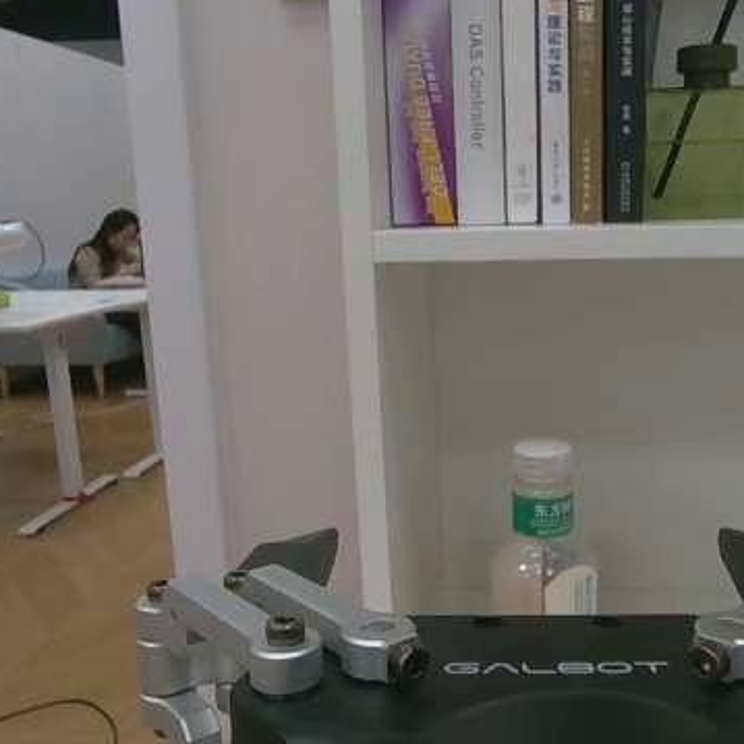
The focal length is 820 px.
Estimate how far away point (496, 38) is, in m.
0.498
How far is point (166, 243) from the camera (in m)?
0.726
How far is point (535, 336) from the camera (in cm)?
71.6
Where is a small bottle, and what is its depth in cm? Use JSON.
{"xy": [541, 573], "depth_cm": 52.0}
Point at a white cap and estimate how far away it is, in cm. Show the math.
Location: (541, 461)
Edge pixels: (512, 463), (573, 463)
Apparent size = 573 - 512 = 61 px
Real size ~ 3.8 cm
Depth = focal length * real size / apparent size = 820 * 3.8 / 61 = 51.1 cm
